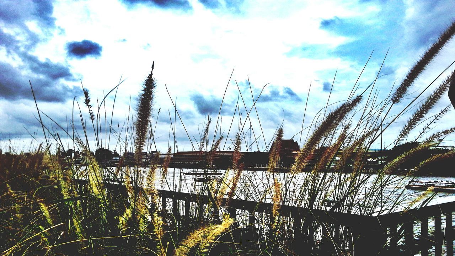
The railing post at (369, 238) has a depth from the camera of 280.9 centimetres.
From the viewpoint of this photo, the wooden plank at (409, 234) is 305.5 centimetres away.
